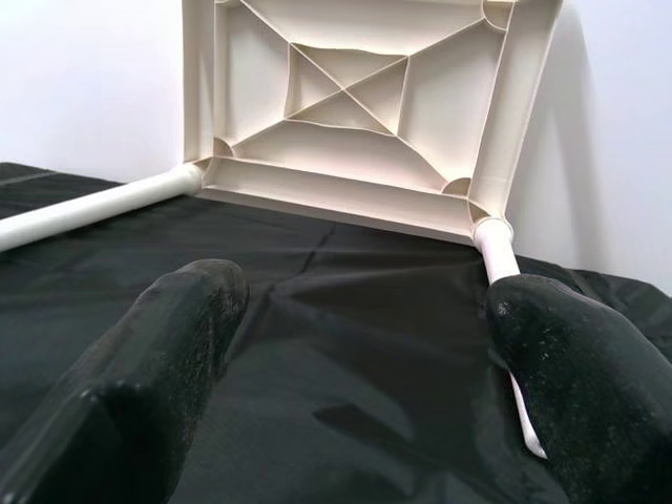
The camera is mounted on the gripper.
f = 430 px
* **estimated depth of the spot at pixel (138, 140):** 64.5 cm.
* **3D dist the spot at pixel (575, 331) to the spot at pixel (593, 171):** 60.1 cm.
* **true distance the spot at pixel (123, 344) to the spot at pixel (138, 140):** 66.5 cm.
